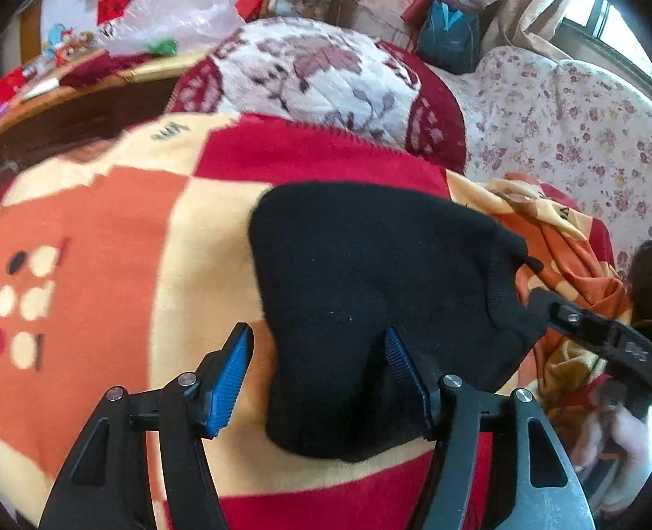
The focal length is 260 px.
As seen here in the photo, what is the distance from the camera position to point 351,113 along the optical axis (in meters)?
0.34

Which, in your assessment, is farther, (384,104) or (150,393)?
(384,104)

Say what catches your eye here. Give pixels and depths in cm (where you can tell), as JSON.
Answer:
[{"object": "quilted floral cushion", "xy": [313, 74], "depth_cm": 31.5}, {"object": "floral sofa cover", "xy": [576, 129]}, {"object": "black pants", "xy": [363, 295], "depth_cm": 12.9}, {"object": "cluttered wooden table", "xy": [45, 100]}]

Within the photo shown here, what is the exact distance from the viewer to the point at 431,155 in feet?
1.29

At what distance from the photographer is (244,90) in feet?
1.00

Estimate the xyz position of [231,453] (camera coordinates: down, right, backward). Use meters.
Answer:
(0.105, -0.052, -0.110)

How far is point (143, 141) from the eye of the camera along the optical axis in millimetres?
197

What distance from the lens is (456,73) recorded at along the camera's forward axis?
28.69 inches

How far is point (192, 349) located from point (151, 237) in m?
0.08

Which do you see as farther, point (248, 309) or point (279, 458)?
point (248, 309)

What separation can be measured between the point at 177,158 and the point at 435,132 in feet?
1.28

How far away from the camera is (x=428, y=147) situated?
38.6 centimetres

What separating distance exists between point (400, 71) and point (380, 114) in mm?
132

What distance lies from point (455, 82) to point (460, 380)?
792 millimetres

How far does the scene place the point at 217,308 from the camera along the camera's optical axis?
154 millimetres

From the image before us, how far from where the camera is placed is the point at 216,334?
14.4 cm

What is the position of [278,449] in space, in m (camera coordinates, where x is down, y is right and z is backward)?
(0.104, -0.026, -0.119)

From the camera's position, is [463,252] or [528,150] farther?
[528,150]
